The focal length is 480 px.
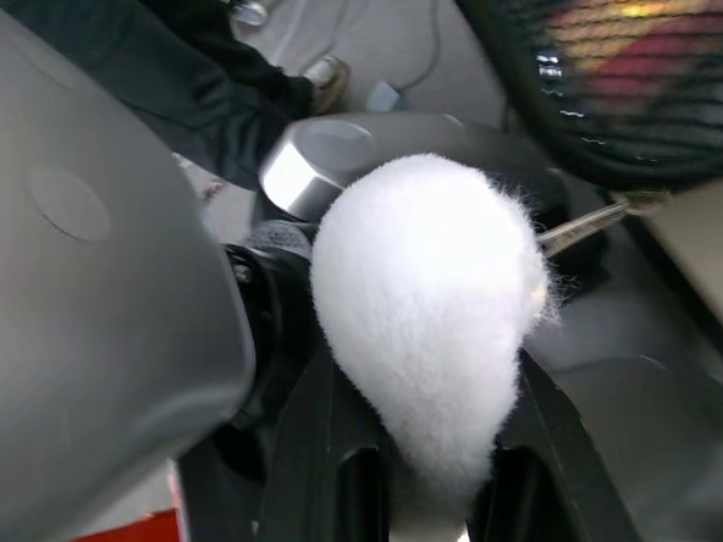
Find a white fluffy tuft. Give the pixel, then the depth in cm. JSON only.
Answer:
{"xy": [423, 303], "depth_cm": 5.9}

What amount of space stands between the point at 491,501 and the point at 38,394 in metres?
0.092

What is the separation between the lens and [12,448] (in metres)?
0.095

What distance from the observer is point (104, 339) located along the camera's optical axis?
113 millimetres

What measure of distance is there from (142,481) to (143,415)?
0.079ft

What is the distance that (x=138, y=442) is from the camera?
0.122 metres

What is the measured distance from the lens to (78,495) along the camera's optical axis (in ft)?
0.365

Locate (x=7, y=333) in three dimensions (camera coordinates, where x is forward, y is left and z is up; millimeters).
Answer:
(99, 73, -13)

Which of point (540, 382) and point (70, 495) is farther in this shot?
point (70, 495)

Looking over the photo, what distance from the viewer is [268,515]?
0.185 feet

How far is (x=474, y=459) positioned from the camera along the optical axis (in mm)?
63

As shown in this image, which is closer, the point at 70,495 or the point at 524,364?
the point at 524,364

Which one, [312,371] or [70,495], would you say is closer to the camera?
[312,371]

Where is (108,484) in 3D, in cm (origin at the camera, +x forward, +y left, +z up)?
(11.8, 6.3, -5.3)

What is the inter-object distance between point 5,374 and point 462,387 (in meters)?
0.092

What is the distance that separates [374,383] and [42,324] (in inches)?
3.24

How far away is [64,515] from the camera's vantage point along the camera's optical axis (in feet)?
0.361

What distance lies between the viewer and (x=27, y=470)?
0.098 m
